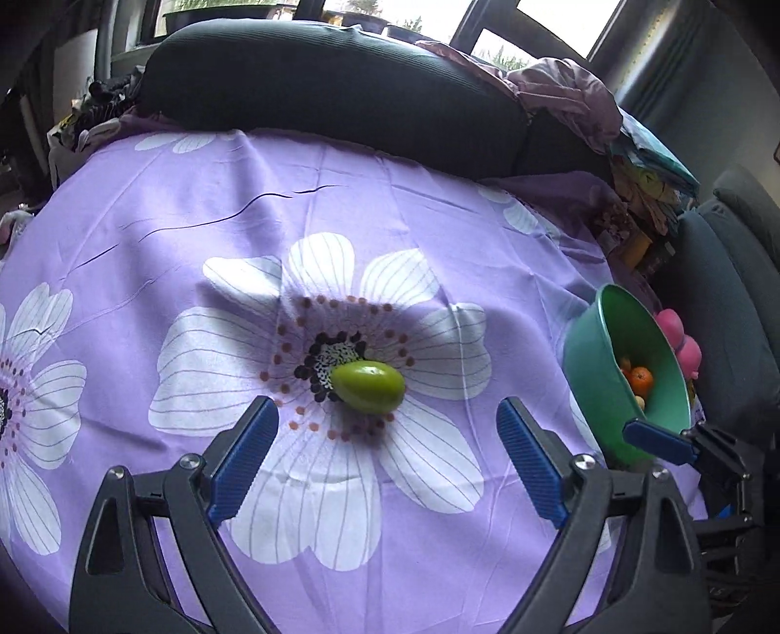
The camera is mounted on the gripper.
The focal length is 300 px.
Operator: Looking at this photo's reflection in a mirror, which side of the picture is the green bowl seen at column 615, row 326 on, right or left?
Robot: left
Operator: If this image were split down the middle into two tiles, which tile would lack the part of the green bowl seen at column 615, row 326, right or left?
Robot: left
